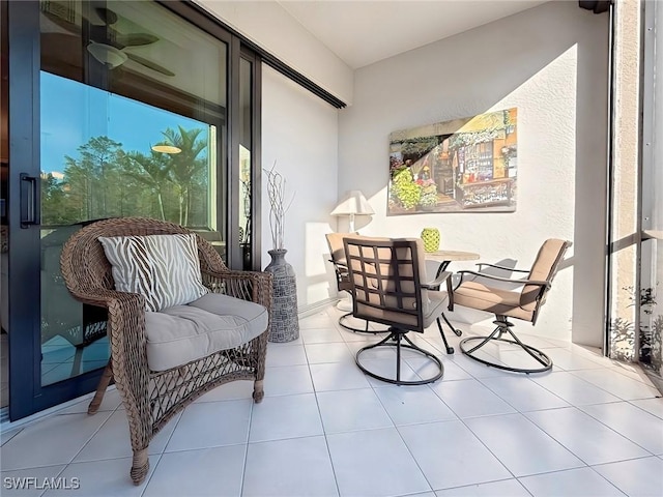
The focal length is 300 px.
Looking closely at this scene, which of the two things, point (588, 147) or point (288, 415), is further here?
point (588, 147)

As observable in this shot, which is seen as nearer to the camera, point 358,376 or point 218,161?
point 358,376

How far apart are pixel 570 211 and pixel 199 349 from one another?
2966 millimetres

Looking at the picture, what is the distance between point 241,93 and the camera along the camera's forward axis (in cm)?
254

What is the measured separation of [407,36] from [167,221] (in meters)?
3.01

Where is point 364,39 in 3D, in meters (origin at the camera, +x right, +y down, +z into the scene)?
(0.35, -2.24, 3.17)

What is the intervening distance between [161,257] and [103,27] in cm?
139

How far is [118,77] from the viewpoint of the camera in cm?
178

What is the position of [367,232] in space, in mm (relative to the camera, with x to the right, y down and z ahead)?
(449, -202, 3705)

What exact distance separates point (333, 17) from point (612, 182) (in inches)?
108

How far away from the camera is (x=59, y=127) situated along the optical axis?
1551 millimetres

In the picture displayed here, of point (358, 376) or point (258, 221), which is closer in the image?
point (358, 376)

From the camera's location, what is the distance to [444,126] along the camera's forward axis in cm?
309

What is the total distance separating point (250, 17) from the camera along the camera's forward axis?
2328 millimetres

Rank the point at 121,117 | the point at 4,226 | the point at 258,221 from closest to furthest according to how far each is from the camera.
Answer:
the point at 4,226
the point at 121,117
the point at 258,221

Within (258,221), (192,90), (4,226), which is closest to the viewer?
(4,226)

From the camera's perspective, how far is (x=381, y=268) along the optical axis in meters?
1.83

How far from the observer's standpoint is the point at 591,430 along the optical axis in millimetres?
1442

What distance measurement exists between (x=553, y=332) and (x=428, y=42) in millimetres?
3168

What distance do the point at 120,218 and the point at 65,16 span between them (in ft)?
3.58

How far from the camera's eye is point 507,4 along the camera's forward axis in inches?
104

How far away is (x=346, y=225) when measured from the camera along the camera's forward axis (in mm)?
3900

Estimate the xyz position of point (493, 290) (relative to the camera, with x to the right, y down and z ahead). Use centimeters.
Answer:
(130, 34, 237)
